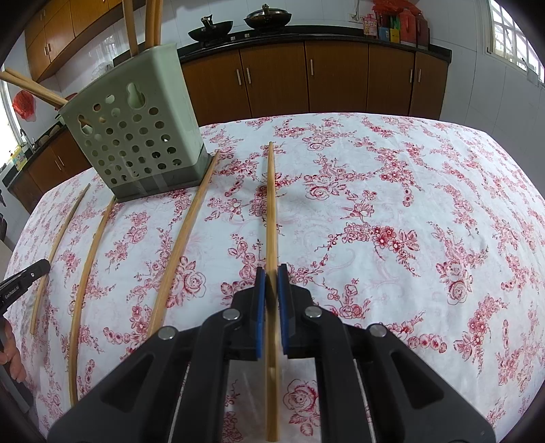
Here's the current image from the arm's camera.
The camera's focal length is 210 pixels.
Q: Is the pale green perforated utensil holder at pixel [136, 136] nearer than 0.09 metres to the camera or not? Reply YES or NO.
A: NO
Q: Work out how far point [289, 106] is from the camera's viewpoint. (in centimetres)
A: 120.4 centimetres
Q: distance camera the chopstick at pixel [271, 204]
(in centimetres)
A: 16.9 centimetres
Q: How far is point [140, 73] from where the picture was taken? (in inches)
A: 4.1 inches
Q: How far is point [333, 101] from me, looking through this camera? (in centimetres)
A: 117.2 centimetres
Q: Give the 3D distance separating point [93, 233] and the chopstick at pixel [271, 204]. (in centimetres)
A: 21.5 centimetres
